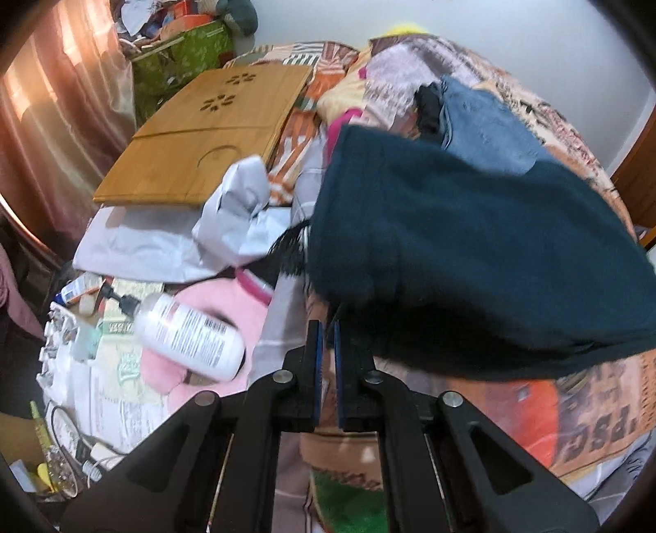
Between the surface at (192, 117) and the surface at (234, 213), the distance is 0.294 m.
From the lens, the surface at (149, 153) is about 0.326 m away.
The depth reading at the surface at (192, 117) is 0.371 m.
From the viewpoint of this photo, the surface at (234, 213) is 0.264 m away.
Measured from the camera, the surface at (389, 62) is 0.444 m away.
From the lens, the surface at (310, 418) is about 0.064 m away.
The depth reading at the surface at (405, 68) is 0.431 m.
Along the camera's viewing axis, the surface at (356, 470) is 0.111 m out.
